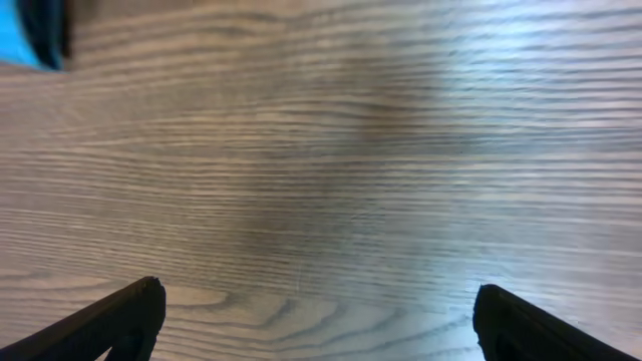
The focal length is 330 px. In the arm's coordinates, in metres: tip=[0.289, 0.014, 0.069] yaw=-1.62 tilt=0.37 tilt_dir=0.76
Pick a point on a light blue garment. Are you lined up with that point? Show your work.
Light blue garment: pixel (32, 18)
Spot straight below the gripper: (360, 219)
Error right in the image ~ -0.163 m
Error up in the image ~ 0.098 m
Image right, in the arm's axes = (cos(yaw), sin(yaw)) = (cos(-1.62), sin(-1.62)) = (-0.049, -0.999)
Image up, in the arm's axes = (-sin(yaw), cos(yaw)) = (0.999, -0.049)
Move = error right * image right + error up * image up = -0.163 * (-0.049, -0.999) + 0.098 * (0.999, -0.049) = (0.106, 0.158) m
Target = tip + move = (0.289, 0.014) + (0.106, 0.158) = (0.395, 0.172) m
Distance to move = sqrt(0.106**2 + 0.158**2) = 0.190 m
Lined up (within 0.02 m)? 0.190 >= 0.02, so no
